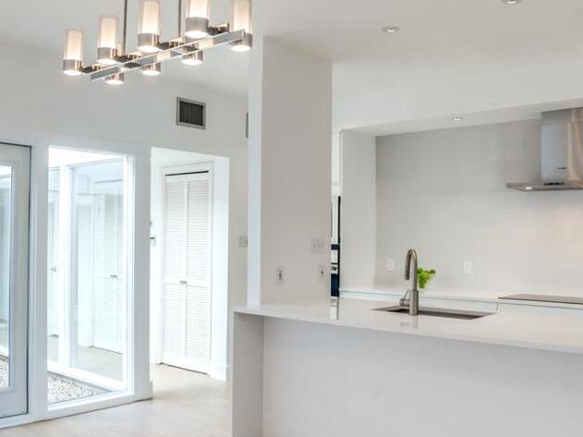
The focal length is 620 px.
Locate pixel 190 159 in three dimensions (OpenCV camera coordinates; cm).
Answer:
(-102, -59, 628)

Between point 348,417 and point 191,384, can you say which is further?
point 191,384

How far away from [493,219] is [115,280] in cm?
346

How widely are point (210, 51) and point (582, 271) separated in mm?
3506

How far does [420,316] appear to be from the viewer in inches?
145

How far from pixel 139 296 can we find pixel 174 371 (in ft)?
4.70

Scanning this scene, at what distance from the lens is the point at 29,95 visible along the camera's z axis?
4.55 m

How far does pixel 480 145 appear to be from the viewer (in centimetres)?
581

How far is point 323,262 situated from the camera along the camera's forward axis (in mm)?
4684

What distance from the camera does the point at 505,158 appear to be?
18.6 feet

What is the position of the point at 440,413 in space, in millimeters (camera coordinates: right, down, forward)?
(807, 1063, 3376)

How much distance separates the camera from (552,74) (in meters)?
4.84

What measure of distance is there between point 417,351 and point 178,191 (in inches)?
146

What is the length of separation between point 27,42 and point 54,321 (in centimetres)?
260

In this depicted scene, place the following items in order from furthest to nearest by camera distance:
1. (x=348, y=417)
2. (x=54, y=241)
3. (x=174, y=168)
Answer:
(x=174, y=168), (x=54, y=241), (x=348, y=417)

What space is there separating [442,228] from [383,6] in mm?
2793

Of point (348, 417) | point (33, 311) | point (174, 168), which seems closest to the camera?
point (348, 417)

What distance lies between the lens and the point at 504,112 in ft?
17.1

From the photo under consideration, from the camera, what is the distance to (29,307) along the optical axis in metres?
4.58

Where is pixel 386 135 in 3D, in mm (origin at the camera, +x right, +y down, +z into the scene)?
(960, -836, 6353)

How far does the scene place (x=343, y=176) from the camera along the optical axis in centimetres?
604

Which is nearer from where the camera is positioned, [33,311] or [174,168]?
[33,311]

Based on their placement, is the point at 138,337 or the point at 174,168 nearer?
the point at 138,337
